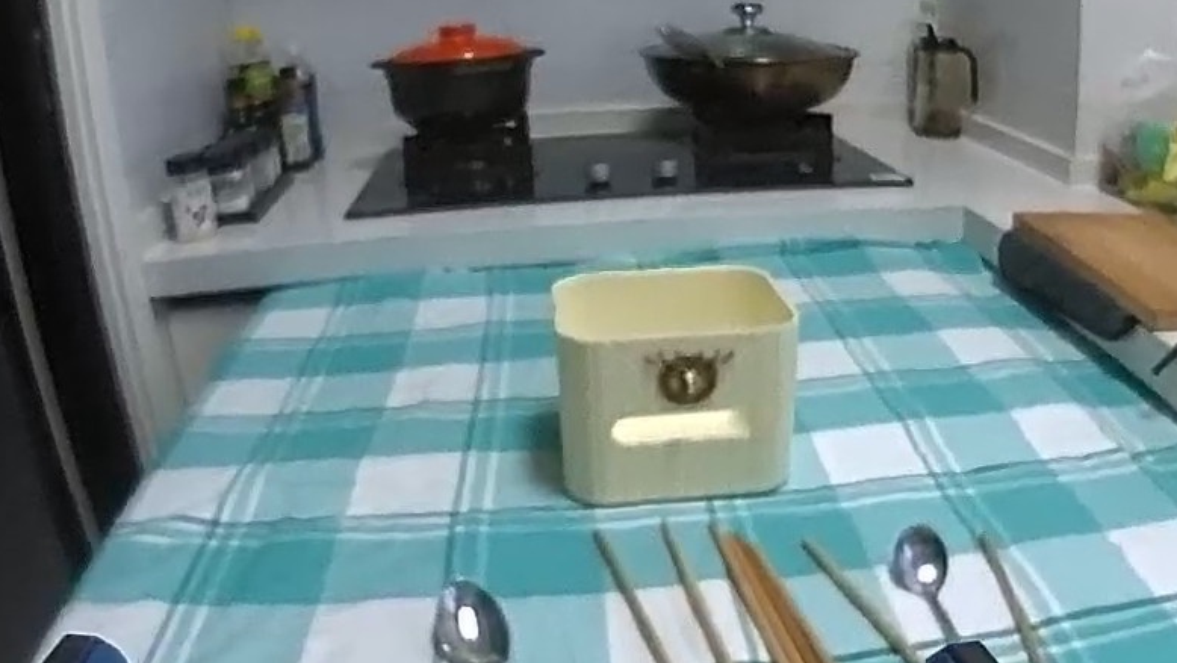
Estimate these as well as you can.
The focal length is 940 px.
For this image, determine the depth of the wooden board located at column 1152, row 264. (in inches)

about 30.1 in

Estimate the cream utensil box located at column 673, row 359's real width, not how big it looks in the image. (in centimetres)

about 15.5 cm

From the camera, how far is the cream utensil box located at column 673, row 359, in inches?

about 23.1 in

